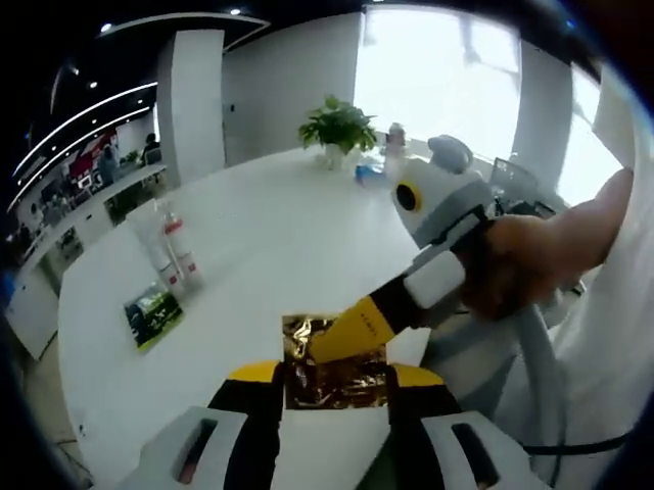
The picture puts the spot at x=304, y=123 at a depth of 2.21 m.
The spot at x=234, y=350 lies at roughly 0.27 m from the camera.
In camera coordinates, the spot at x=477, y=203 has a depth of 0.12 m.
Measured in 3D, the distance from the spot at x=195, y=248 to the spot at x=304, y=123 is 2.46 m.
